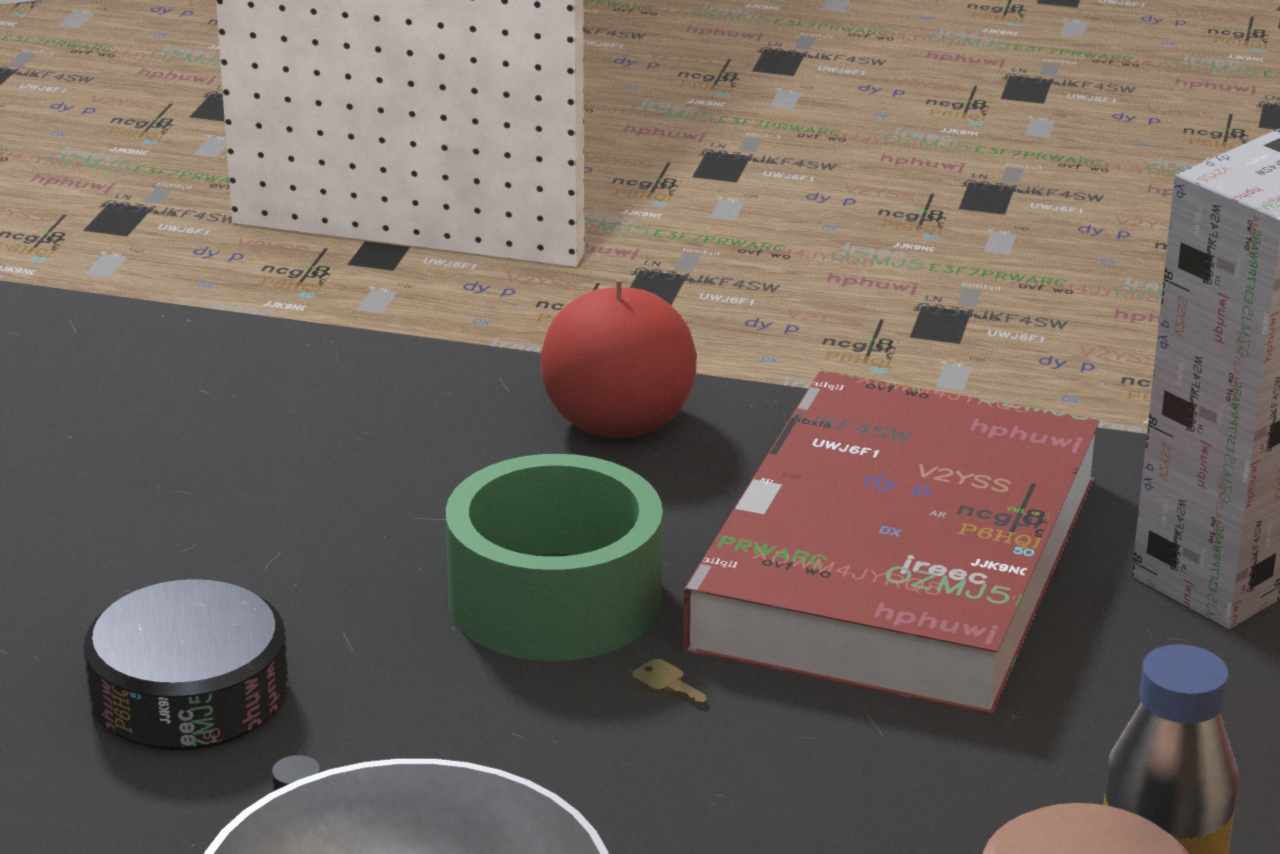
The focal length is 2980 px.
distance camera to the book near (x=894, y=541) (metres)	1.3
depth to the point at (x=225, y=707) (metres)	1.2
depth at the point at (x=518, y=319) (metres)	3.5
